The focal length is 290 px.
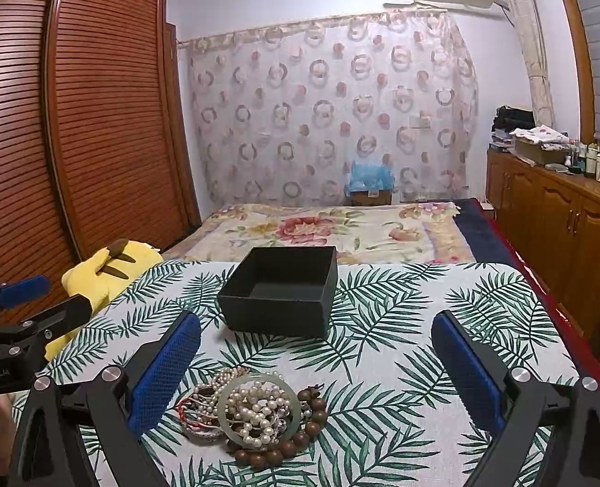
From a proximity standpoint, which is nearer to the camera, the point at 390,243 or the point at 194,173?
the point at 390,243

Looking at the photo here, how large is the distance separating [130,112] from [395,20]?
1910 mm

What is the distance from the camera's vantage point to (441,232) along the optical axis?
3.756 ft

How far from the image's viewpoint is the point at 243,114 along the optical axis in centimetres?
210.9

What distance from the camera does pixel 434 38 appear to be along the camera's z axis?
5.098ft

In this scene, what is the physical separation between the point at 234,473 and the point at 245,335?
18.1 cm

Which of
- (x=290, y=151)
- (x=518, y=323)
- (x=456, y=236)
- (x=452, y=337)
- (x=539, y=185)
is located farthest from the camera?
(x=290, y=151)

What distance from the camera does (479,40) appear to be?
145.5 centimetres

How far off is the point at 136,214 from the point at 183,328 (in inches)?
48.62

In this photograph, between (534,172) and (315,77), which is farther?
(315,77)

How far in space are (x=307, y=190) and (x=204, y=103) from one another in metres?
1.167

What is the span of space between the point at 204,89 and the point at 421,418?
8.291ft

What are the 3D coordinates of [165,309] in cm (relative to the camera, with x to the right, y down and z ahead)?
(-21.3, 10.5, 40.6)

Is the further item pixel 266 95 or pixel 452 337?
pixel 266 95

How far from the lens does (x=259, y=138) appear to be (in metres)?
2.176

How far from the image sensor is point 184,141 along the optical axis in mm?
2165

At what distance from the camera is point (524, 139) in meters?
1.212

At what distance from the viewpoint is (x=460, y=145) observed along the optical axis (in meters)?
1.853

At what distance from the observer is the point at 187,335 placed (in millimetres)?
99

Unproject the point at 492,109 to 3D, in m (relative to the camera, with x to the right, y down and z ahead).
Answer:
(1.503, -1.048, 1.679)

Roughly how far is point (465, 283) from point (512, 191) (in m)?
1.712

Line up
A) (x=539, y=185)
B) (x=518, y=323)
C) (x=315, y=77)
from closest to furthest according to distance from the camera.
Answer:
(x=518, y=323) < (x=539, y=185) < (x=315, y=77)

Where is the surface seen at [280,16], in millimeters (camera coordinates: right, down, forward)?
(-186, -1788, 1723)
